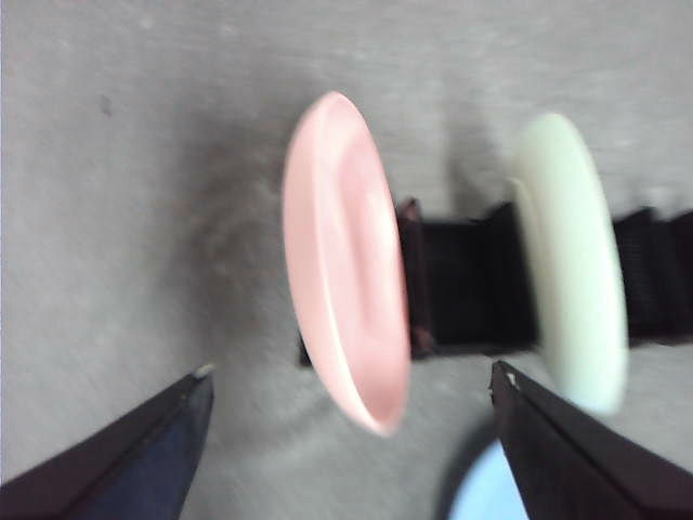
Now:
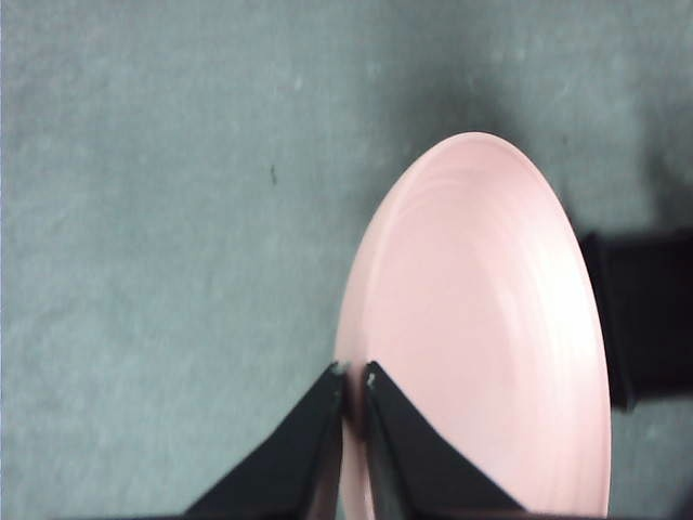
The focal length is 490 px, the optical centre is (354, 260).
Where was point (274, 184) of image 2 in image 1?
[106, 116]
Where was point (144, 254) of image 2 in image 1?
out of view
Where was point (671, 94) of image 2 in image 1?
[469, 117]
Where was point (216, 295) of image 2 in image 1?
[15, 222]
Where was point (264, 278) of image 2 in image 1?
[81, 212]
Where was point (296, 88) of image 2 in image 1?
[144, 27]
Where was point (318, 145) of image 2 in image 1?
[163, 88]
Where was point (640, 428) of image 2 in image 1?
[431, 376]
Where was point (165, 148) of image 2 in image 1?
out of view
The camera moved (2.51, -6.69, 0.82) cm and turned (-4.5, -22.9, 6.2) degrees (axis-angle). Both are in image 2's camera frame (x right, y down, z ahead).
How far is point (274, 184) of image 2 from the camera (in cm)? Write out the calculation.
Same point in image 1: (106, 116)
Lens distortion: small
Without the rotation = (106, 116) rotated by (4.5, 22.9, -6.2) degrees = (303, 107)
Disparity in y = 107 - 184 = -77 px
Pixels from centre = 107 - 260 = -153 px
Depth = (focal length * move down - pixels from centre * move ahead) / disparity = (490 * (-6.69) - (-153) * 0.82) / (-77) = (-3278.1 - (-125.46)) / (-77) = -3152.64 / (-77) = 40.9 cm
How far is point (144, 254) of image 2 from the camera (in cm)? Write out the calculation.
Same point in image 1: out of view, so can't triangulate
Depth: about 41.6 cm
